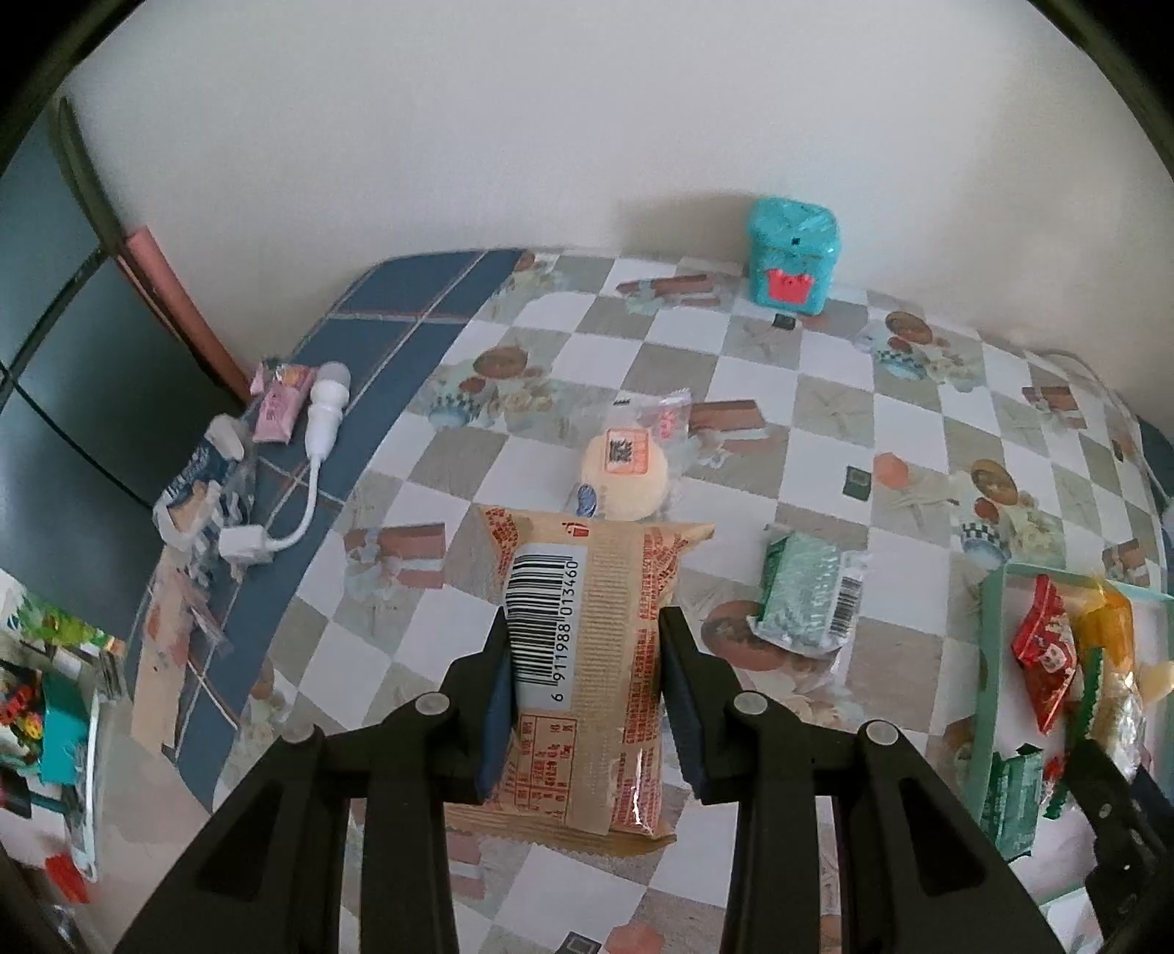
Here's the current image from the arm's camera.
Input: Which way should the green foil snack pack slide to get farther from the centre of the photo, right or left?
Output: right
Input: If a card slides sideways across the lens and the small pink sachet @ [278, 403] is still visible after the green foil snack pack is hidden, which side did the card come from, right or left?
Output: right
Input: To set a cup at the far left of the pair in the image, next to which object should it go, the barcode or the small pink sachet @ [278, 403]?
Output: the small pink sachet
Input: Which way must the camera pan, right or left, for the turquoise cube-shaped tin @ [792, 257] to leave the frame without ever passing the middle?
Output: left
Input: Scanned at equal distance, which of the barcode or the turquoise cube-shaped tin @ [792, 257] would fill more pixels of a time-of-flight sensor's image?
Output: the turquoise cube-shaped tin
Input: If this photo were placed immediately to the right of another photo, would the turquoise cube-shaped tin @ [792, 257] be closer to the join than to this photo's outer edge?
Output: no
